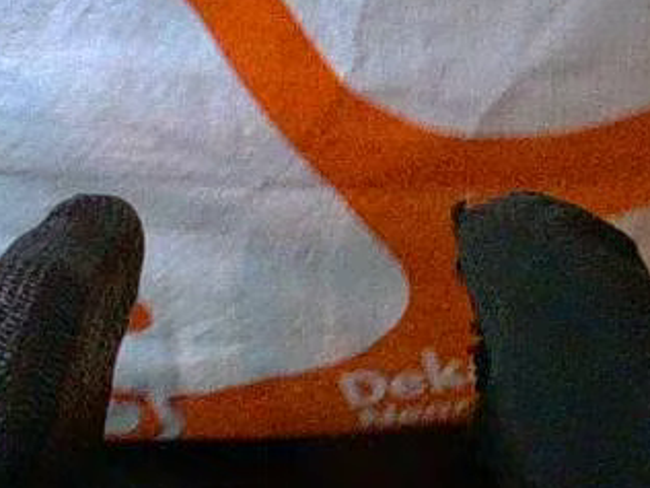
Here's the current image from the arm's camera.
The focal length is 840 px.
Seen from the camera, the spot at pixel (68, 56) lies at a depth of 192 millimetres.
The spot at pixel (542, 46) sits 192 millimetres from the camera.
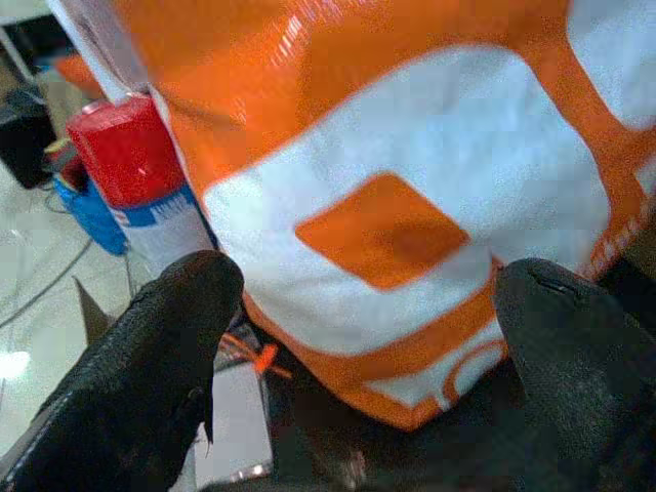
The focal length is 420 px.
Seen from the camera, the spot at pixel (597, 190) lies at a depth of 238 millimetres.
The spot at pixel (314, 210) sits 186 millimetres from the camera.
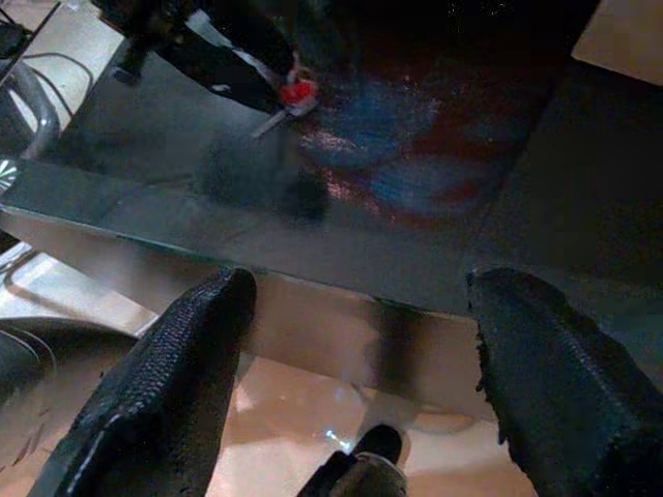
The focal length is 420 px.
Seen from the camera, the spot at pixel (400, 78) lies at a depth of 255 millimetres.
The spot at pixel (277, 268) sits 211 millimetres from the camera.
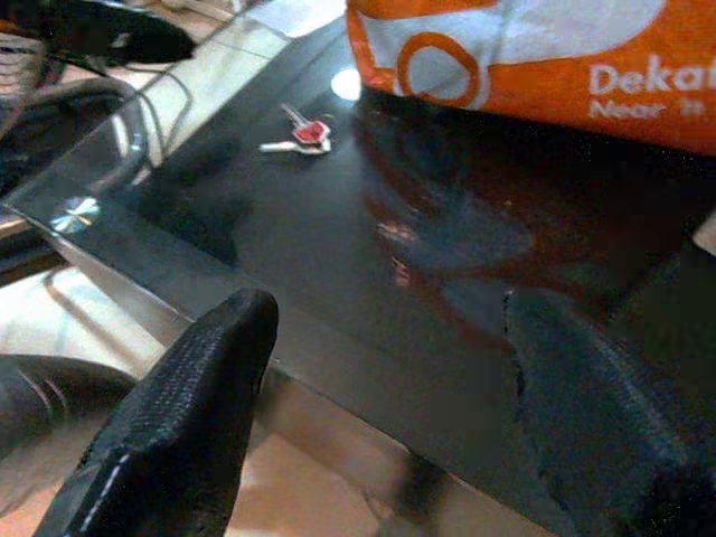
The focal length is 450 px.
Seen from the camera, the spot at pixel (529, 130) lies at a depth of 289 millimetres.
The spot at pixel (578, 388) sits 73 millimetres from the camera.
